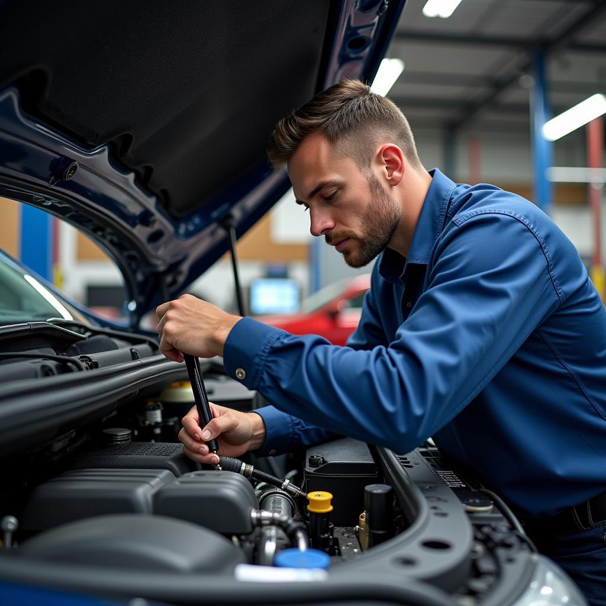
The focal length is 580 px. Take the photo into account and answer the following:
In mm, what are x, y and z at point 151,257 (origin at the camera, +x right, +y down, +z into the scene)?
(-459, -138, 1775)

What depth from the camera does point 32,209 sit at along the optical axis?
4293mm

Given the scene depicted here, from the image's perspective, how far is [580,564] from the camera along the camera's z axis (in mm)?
1071

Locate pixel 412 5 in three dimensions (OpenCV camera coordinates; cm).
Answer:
(120, -329, 645)

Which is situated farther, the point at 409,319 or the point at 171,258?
the point at 171,258

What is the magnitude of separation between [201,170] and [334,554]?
107 centimetres

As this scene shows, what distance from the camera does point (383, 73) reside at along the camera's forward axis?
6395mm

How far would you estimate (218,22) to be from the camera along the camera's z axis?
108 cm

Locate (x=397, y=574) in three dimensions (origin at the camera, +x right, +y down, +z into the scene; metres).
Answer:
(0.10, 0.29, 0.63)

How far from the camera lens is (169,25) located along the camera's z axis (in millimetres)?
1000

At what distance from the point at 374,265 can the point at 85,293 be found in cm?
831

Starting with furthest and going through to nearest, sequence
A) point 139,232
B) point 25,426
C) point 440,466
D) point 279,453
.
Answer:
1. point 139,232
2. point 279,453
3. point 440,466
4. point 25,426

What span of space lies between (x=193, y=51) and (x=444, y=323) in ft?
2.30

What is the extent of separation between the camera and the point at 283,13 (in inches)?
45.9

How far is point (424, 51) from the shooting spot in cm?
891

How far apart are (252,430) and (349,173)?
58cm

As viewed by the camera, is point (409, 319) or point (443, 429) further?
point (443, 429)

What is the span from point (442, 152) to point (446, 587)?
43.3ft

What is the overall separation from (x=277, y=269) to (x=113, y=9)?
32.5 feet

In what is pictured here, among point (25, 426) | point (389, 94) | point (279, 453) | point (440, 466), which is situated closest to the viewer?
point (25, 426)

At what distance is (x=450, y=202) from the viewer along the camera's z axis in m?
1.25

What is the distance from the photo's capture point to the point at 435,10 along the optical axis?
502cm

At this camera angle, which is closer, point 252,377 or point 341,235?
point 252,377
